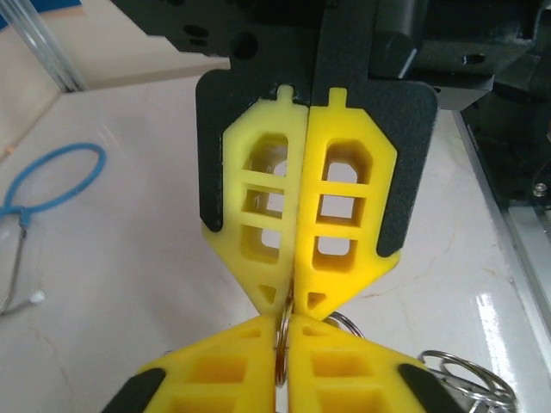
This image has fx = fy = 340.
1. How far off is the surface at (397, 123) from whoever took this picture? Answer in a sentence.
In camera coordinates, the surface at (397, 123) has a depth of 7.2 cm.
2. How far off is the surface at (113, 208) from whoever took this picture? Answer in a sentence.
In camera coordinates, the surface at (113, 208) has a depth of 43.8 cm.
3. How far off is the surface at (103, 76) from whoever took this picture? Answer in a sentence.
In camera coordinates, the surface at (103, 76) has a depth of 73.1 cm.
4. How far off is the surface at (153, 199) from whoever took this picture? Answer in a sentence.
In camera coordinates, the surface at (153, 199) has a depth of 43.4 cm.
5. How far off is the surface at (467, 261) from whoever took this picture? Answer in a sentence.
In camera coordinates, the surface at (467, 261) has a depth of 30.0 cm.
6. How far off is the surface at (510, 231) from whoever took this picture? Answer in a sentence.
In camera coordinates, the surface at (510, 231) has a depth of 31.2 cm.
